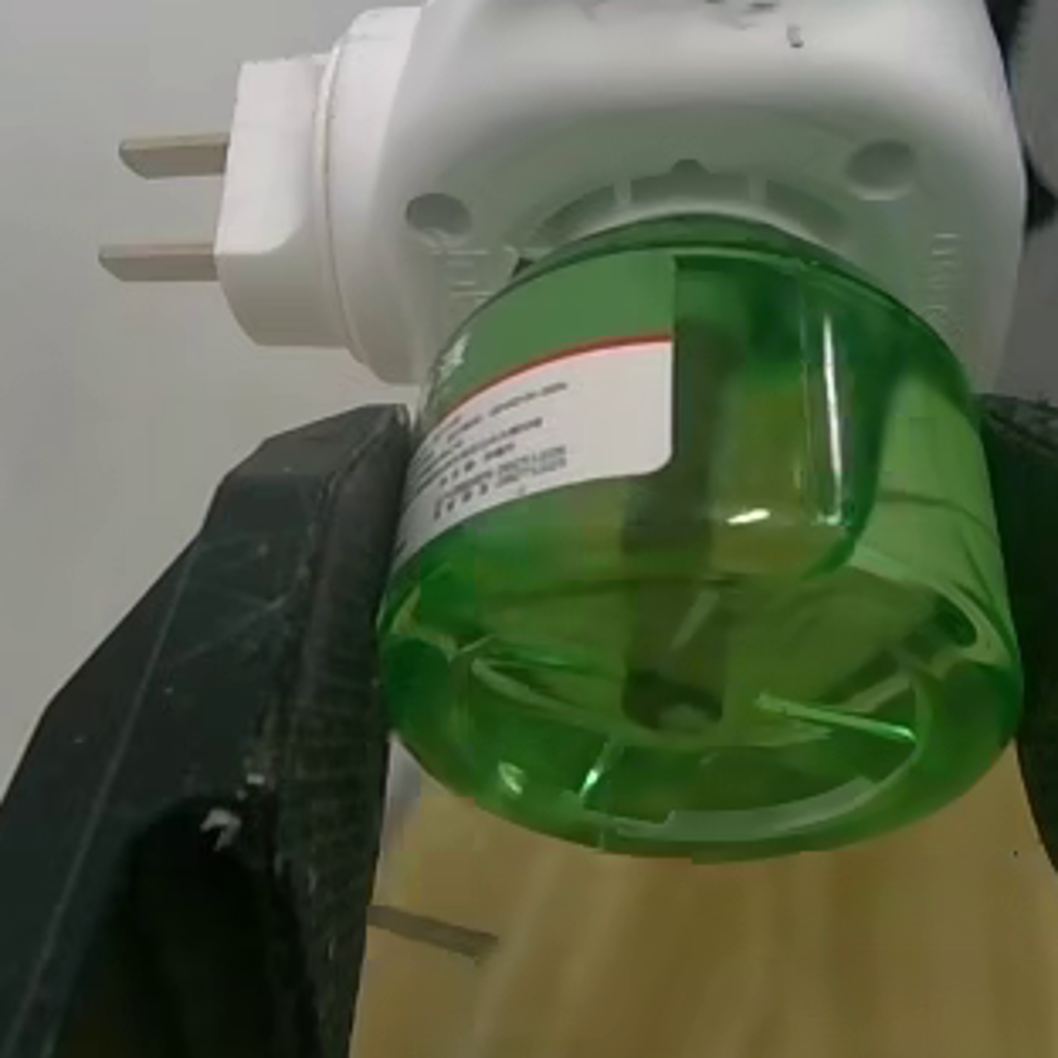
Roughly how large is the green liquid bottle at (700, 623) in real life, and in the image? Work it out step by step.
Actual size ~ 4.2 cm
Endpoints: (700, 228), (700, 859)
Size in pixels = 859 - 228 = 631 px
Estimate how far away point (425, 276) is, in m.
0.099
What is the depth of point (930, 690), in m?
0.078
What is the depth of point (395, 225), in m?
0.096
